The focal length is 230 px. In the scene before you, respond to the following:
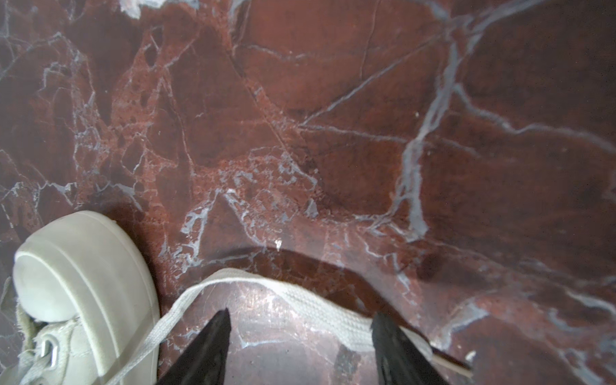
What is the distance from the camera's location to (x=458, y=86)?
0.303ft

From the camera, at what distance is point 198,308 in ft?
0.53

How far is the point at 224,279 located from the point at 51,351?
0.12 m

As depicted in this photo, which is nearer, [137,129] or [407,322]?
[407,322]

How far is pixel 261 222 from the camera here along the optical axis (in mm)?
132

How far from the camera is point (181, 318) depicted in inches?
6.69

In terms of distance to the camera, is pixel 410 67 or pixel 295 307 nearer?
pixel 410 67

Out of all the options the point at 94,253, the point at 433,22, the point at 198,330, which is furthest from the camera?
the point at 198,330

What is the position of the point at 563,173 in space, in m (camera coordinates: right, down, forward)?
(0.092, -0.007, 0.087)

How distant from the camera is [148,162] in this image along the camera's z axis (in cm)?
15.3

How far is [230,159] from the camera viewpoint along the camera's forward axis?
0.433 feet

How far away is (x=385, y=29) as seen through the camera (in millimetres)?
96

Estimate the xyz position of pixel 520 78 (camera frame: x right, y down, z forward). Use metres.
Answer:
(0.077, -0.039, 0.086)

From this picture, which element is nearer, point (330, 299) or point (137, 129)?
point (330, 299)

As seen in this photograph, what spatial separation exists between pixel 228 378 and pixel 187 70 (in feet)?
0.64

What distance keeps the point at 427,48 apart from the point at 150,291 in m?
0.22

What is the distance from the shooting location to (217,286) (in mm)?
152

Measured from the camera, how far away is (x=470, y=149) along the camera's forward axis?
9.5 cm

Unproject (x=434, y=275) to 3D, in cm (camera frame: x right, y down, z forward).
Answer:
(5.7, 3.5, 10.8)

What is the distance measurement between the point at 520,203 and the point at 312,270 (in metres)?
0.09

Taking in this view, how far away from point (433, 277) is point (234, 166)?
0.375ft

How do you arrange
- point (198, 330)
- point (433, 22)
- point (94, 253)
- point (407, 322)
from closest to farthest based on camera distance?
point (433, 22), point (407, 322), point (94, 253), point (198, 330)

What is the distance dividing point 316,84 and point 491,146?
76 millimetres
